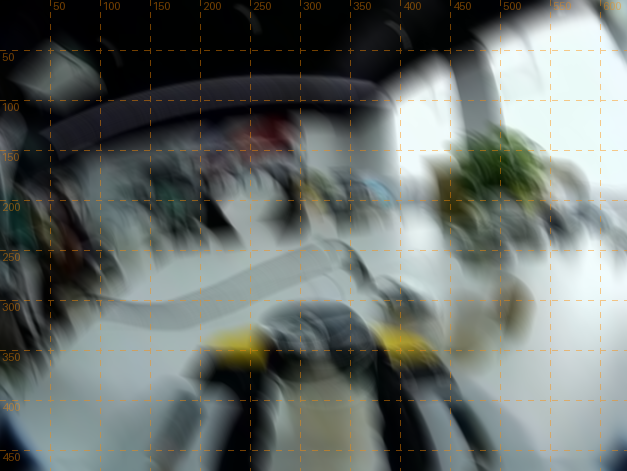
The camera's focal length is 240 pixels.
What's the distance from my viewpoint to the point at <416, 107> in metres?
3.03 m.

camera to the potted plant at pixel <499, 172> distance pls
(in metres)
0.59 m.

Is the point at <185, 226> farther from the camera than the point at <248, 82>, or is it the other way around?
The point at <185, 226>.

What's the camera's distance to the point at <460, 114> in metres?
2.19 m.

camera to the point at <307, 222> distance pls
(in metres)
2.73 m.

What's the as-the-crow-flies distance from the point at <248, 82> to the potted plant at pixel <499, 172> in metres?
3.79 m.

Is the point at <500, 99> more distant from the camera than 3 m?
No.

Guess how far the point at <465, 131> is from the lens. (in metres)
2.18 m.

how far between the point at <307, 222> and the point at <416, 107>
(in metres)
2.48 m.

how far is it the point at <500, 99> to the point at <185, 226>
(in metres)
5.27 m.

